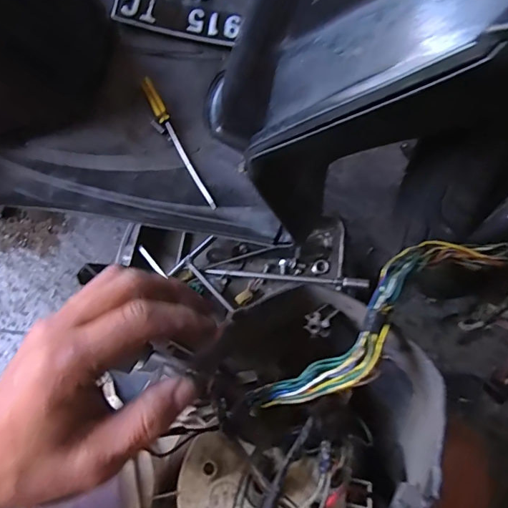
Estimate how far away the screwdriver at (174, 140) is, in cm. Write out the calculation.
Opposite edges: (143, 77), (212, 209)
Physical size across the line of sight ≈ 17.4 cm
Size in the image = √((212 − 143)² + (209 − 77)²) = 149 px
Focal length ≈ 440 px
Depth = focal length × physical size ÷ size in the image = 440 × 17.4 ÷ 149 = 51.4 cm
